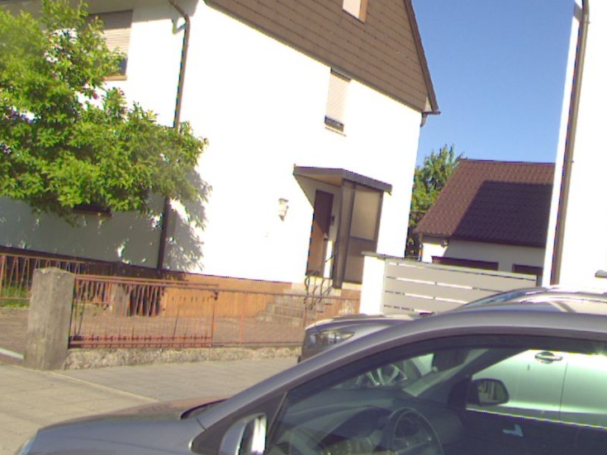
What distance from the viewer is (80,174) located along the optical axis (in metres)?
12.1

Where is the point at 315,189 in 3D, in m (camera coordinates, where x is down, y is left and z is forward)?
(-0.86, -0.32, 19.38)

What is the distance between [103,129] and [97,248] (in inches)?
202

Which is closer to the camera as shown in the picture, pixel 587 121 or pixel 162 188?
pixel 587 121

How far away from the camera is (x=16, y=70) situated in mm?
13139

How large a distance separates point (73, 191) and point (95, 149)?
0.94 meters

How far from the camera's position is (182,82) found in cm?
1596

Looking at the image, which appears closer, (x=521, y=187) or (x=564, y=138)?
(x=564, y=138)

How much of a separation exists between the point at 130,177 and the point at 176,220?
341cm

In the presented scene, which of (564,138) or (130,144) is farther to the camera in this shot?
(130,144)

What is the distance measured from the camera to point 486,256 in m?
25.8

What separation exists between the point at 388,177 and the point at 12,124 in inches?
393

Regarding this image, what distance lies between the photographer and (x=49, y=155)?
14448mm

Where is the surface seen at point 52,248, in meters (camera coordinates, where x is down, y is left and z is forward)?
(0.46, 5.38, 18.00)

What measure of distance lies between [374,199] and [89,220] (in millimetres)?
6475

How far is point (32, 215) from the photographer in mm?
18466

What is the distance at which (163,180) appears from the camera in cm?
1329

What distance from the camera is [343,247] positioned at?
18.7 metres

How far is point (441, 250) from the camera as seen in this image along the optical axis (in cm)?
2680

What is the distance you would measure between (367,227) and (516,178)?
33.7 feet

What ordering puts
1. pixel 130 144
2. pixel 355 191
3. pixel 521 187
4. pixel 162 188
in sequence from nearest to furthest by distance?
1. pixel 130 144
2. pixel 162 188
3. pixel 355 191
4. pixel 521 187

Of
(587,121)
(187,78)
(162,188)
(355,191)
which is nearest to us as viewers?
(587,121)

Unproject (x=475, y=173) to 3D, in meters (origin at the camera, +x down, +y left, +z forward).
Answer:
(-1.80, -6.07, 28.42)
